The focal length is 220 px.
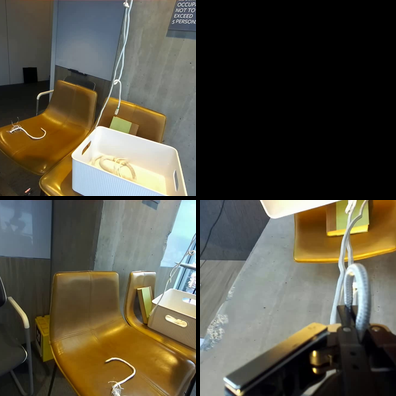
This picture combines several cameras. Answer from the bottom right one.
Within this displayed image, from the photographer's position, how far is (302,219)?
0.882 m

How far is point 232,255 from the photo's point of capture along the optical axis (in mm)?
2016

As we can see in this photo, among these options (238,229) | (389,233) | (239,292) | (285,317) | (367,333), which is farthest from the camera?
(238,229)

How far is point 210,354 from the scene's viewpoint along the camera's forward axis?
28.25 inches

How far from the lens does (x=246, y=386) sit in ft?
0.283

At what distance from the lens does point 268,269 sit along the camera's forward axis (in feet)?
3.240

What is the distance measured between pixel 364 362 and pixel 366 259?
0.931 metres

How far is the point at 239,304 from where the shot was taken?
2.814ft

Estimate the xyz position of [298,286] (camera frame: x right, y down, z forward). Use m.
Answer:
(0.001, -0.046, 0.893)

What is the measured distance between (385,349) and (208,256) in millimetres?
2190

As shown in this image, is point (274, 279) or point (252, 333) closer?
point (252, 333)

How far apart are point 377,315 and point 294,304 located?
0.304 m

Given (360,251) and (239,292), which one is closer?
(360,251)

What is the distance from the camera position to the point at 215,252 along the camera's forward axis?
2034 mm

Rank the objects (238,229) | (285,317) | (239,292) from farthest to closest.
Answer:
1. (238,229)
2. (239,292)
3. (285,317)

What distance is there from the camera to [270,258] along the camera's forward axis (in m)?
1.042

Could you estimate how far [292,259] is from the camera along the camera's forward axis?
1016mm

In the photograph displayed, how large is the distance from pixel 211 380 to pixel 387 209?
0.796 meters

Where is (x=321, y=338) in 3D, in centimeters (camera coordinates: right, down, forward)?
(1.3, 2.3, 12.3)

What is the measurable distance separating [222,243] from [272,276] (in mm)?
1192

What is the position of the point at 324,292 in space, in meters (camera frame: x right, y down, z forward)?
(0.105, -0.021, 0.854)

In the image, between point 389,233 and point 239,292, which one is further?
point 239,292

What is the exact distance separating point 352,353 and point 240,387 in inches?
1.99
